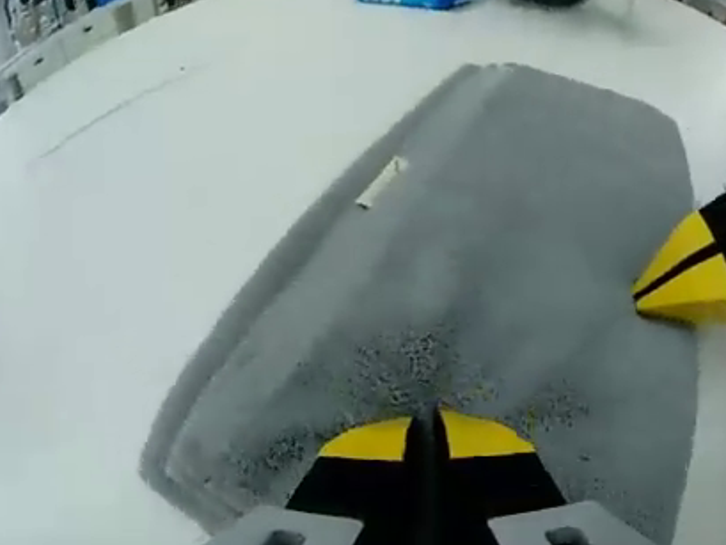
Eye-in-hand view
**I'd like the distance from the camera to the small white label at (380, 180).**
7.9 inches.

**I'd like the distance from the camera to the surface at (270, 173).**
8.7 inches.

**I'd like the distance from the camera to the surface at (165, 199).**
8.7 inches.

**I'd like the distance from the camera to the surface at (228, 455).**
4.7 inches.

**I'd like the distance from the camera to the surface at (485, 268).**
6.0 inches.

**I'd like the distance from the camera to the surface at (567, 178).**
7.1 inches.

